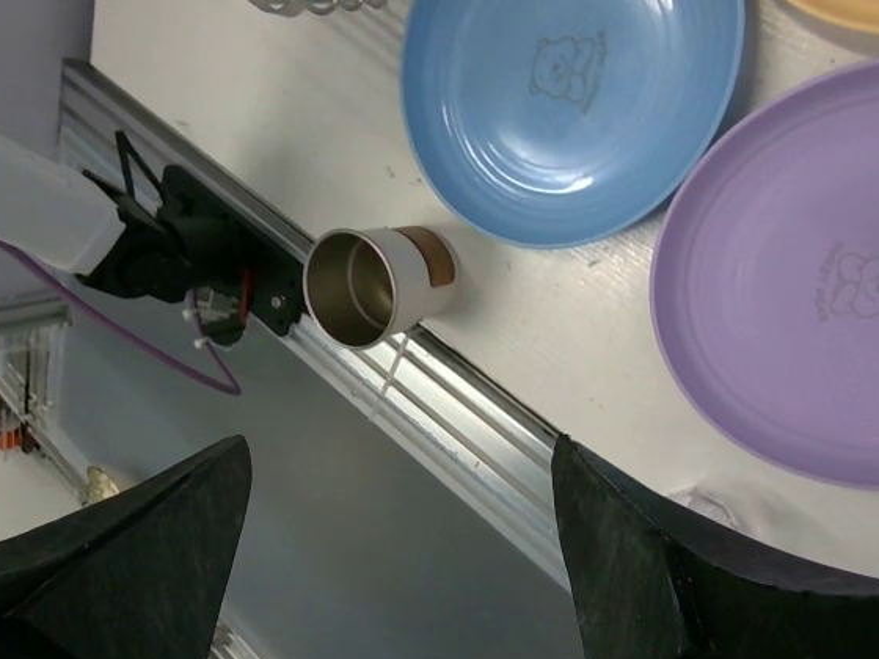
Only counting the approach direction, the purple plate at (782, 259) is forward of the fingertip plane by 17.0cm.
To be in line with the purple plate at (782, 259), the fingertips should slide 19.3cm to the right.
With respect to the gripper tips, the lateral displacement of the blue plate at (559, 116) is 8.5cm to the right.
